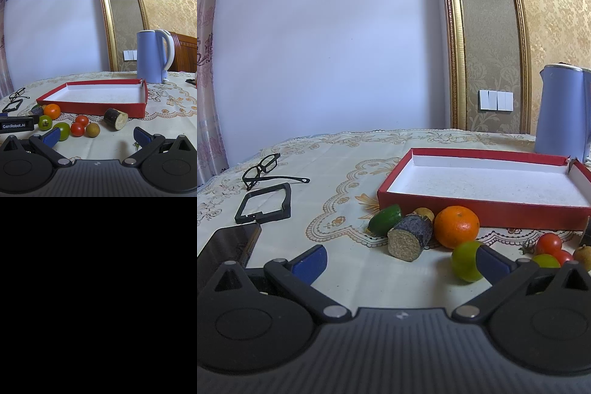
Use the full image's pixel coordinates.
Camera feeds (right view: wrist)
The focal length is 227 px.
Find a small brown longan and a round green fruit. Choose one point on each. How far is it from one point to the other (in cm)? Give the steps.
Small brown longan: pixel (423, 213), depth ~ 22.3 cm
Round green fruit: pixel (464, 261), depth ~ 16.5 cm
Gap in the image plane ~ 4.2 cm
Depth gap = 22.3 - 16.5 = 5.8 cm
Distance = sqrt(gap in the image plane**2 + depth gap**2) = sqrt(4.2**2 + 5.8**2) = 7.2 cm
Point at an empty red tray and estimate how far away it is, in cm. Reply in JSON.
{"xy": [499, 213], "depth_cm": 22.4}
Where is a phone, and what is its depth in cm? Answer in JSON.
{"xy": [217, 257], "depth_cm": 18.1}
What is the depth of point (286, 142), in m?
0.747
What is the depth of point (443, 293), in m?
0.164
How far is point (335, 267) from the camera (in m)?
0.194
